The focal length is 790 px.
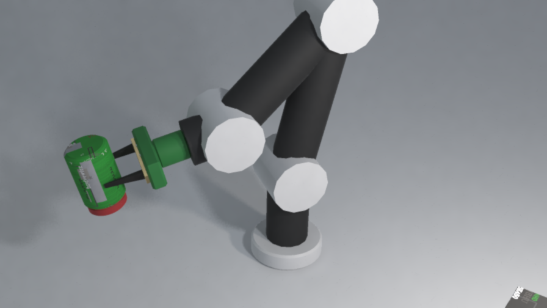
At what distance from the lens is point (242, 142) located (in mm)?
1315

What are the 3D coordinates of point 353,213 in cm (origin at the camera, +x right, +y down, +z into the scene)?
(17.1, 12.6, 166.8)

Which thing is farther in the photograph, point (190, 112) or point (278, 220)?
point (278, 220)

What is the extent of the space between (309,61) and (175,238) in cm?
49.3

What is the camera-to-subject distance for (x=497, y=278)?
1494mm

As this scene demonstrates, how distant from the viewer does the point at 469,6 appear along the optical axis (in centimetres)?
276.7

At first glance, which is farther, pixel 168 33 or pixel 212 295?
pixel 168 33

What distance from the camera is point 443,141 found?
1.94 m

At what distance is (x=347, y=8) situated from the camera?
127.2cm

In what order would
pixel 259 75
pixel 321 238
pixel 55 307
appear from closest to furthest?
pixel 259 75
pixel 55 307
pixel 321 238

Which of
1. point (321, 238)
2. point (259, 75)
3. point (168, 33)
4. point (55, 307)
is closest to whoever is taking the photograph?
point (259, 75)

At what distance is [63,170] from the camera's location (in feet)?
5.87

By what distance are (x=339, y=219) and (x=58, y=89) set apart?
0.93m

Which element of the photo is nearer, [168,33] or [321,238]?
[321,238]

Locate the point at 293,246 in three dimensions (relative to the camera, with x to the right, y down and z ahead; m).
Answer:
(0.038, 0.178, 1.509)

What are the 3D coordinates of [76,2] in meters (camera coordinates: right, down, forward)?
(-0.681, -0.525, 2.718)

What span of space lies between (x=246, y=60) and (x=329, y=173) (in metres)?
0.65

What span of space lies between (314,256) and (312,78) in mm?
367

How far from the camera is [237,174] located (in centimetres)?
179.1

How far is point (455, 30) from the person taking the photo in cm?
256.7

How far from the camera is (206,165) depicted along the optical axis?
5.976ft

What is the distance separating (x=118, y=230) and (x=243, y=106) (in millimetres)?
456

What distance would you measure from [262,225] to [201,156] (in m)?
0.29
